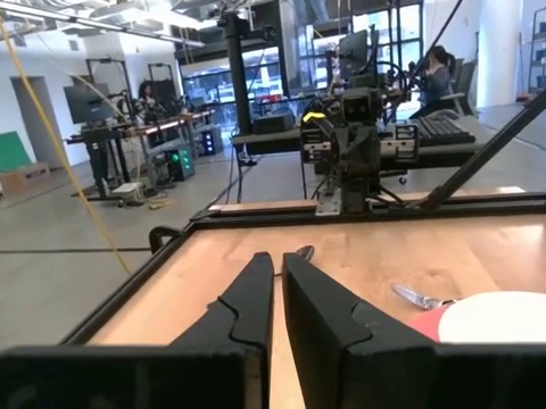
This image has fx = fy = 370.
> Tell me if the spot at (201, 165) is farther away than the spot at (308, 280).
Yes
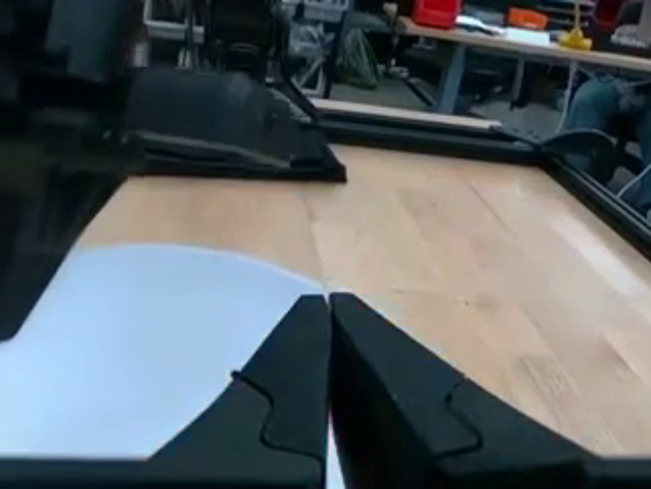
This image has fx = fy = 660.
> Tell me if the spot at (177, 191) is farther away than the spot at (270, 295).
Yes
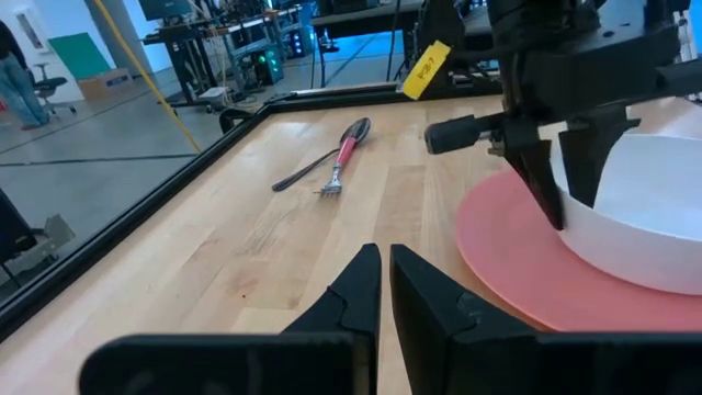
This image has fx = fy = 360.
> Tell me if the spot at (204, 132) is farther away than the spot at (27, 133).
No
